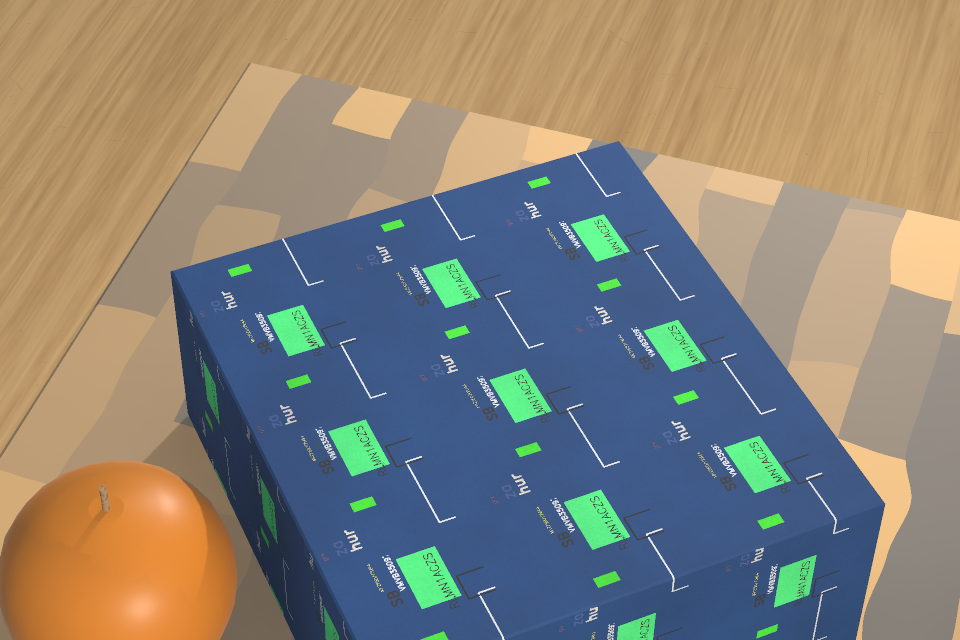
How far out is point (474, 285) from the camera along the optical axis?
798 mm

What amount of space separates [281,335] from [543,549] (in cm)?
12.9

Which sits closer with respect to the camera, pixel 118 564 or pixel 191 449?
pixel 118 564

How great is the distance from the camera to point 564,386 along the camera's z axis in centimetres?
76.5

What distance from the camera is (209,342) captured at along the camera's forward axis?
777 mm

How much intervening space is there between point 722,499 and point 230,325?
0.598 feet

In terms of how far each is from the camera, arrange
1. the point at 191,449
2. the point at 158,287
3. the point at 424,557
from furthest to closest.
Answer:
the point at 158,287 > the point at 191,449 > the point at 424,557

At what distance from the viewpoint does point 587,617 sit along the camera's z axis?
0.703 meters

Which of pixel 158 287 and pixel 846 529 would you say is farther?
pixel 158 287

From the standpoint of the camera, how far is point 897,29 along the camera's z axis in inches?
86.75

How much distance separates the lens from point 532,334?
0.782 metres

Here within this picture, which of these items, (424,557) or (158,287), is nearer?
(424,557)

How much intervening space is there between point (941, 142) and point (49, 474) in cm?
139.9

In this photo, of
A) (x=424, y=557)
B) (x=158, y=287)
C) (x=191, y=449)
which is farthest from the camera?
(x=158, y=287)

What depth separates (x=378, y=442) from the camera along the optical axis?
746 mm

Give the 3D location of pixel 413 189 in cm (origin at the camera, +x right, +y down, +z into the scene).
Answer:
(-2.8, -5.5, 94.8)

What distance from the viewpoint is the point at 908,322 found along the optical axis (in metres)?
0.896

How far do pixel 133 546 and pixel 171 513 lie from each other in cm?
1.9

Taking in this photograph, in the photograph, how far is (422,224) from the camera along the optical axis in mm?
820

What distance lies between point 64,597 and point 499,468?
14.6cm

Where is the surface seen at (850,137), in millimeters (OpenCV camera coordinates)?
(343, -169, 2091)

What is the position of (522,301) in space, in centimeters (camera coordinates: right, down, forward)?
(1.5, -0.7, 79.3)

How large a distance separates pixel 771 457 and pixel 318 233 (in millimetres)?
187
